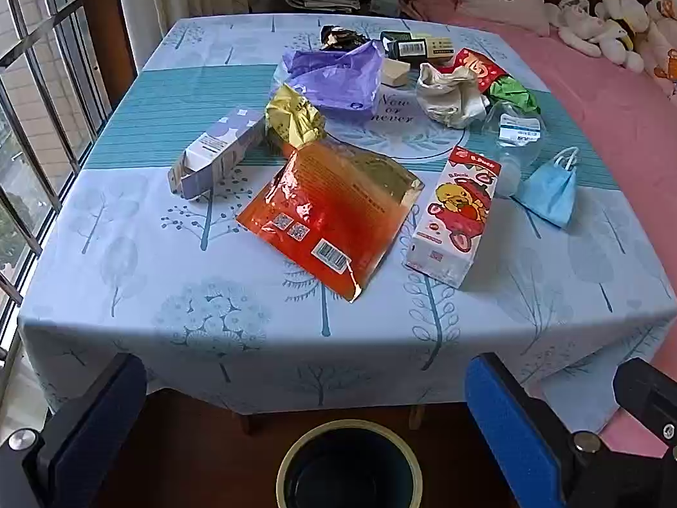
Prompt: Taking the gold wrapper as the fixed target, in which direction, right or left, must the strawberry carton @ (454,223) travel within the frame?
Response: left

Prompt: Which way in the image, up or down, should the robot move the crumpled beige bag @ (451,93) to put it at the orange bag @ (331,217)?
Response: down

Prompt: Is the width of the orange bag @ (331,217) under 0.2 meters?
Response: yes

